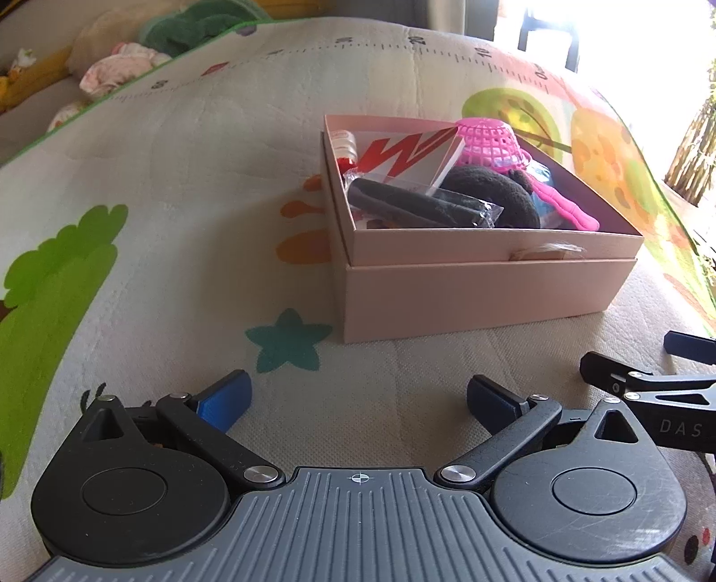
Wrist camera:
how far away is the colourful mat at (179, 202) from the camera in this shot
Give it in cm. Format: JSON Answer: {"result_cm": 27.4}
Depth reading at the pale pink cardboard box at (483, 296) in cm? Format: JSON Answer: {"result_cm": 16.3}
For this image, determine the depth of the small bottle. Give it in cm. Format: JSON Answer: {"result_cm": 25.4}
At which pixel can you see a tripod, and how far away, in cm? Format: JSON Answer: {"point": null, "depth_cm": null}
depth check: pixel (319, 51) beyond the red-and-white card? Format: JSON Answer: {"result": true}
